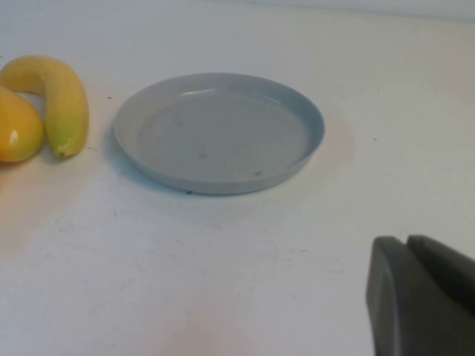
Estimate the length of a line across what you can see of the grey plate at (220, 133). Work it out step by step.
True size ≈ 18.7 cm
Opposite edges: (115, 133), (323, 133)
Size in the image = 323 − 115 = 208 px
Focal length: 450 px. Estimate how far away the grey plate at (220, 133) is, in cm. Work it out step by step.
Depth = focal length × true size / size in the image = 450 × 18.7 / 208 = 40.5 cm
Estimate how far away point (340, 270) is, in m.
0.307
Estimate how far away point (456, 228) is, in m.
0.343
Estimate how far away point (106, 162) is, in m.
0.393
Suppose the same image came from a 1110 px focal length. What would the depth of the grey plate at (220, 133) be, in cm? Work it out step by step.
Depth = focal length × true size / size in the image = 1110 × 18.7 / 208 = 99.8 cm
